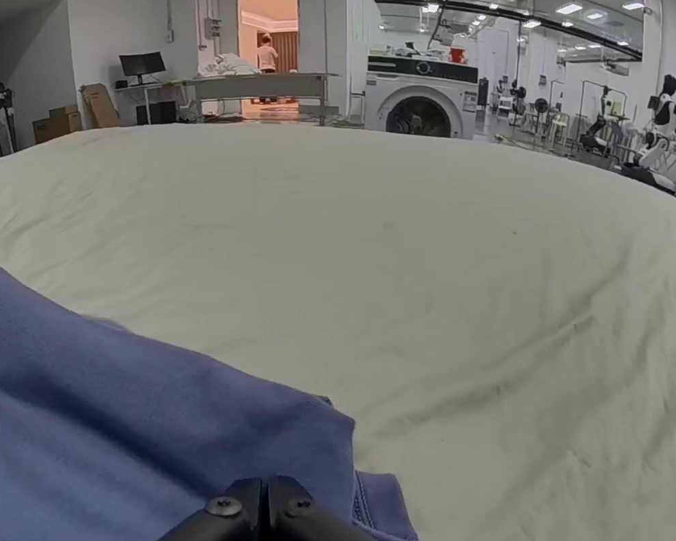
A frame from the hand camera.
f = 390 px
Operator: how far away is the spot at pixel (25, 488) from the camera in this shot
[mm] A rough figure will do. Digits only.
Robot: 88
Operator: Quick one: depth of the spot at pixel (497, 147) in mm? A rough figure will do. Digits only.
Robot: 903
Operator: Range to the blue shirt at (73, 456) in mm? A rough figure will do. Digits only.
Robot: 103
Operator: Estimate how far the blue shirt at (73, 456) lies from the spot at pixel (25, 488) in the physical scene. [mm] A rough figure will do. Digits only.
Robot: 23
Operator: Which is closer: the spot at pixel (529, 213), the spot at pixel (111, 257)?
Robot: spot at pixel (111, 257)
